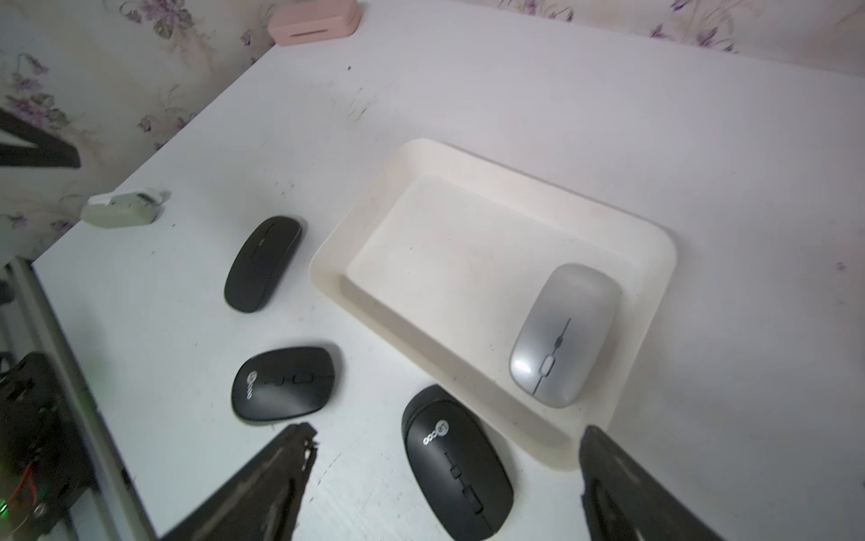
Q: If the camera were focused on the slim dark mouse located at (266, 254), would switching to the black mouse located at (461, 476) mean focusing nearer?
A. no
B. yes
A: B. yes
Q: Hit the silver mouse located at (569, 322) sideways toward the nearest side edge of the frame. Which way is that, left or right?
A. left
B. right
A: B. right
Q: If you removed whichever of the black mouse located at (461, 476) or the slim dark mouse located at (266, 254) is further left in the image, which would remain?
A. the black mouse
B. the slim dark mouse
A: A. the black mouse
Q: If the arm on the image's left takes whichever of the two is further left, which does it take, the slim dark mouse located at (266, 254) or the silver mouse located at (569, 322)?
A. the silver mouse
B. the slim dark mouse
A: B. the slim dark mouse
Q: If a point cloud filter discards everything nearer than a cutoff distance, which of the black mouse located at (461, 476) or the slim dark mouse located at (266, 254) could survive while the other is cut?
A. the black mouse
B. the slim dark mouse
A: B. the slim dark mouse
